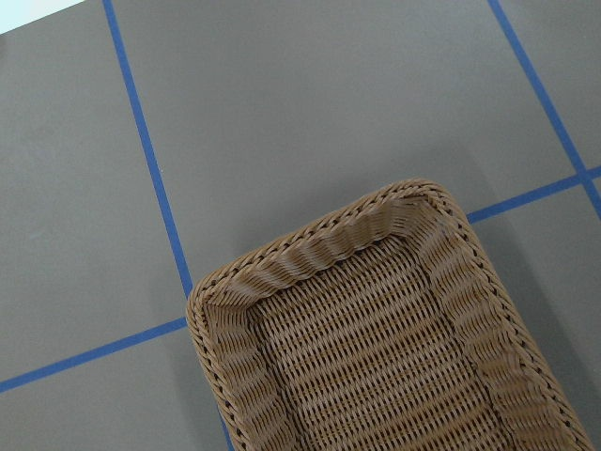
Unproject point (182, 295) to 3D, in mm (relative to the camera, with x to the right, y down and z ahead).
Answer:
(-118, 68, 437)

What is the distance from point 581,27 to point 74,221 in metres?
0.57

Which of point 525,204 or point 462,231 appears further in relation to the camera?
point 525,204

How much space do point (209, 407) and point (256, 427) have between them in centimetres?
7.3

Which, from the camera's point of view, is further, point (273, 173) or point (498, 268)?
point (273, 173)

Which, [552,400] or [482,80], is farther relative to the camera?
[482,80]

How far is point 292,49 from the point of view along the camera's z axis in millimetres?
477

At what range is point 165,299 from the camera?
438mm

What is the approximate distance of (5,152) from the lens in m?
0.49

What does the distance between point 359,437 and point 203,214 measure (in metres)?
0.26

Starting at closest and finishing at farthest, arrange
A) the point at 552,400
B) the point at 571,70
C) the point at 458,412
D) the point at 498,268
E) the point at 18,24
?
1. the point at 552,400
2. the point at 458,412
3. the point at 498,268
4. the point at 571,70
5. the point at 18,24

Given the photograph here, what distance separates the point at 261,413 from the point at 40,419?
23.3 centimetres

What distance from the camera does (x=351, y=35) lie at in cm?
47.3

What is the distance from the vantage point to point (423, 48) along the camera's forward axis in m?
0.46

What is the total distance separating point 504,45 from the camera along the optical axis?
45.3 cm

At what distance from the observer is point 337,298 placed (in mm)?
411

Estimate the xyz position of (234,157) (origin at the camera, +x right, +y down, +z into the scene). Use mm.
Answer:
(-70, -74, 460)

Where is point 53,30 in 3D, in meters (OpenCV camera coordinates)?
(-0.292, -0.233, 0.514)

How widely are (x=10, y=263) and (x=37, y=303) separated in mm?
55

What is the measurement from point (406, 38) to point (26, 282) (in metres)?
0.47

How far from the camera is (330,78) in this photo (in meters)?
0.47

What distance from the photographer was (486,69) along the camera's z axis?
0.45 meters

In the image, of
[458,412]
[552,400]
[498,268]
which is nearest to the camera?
[552,400]
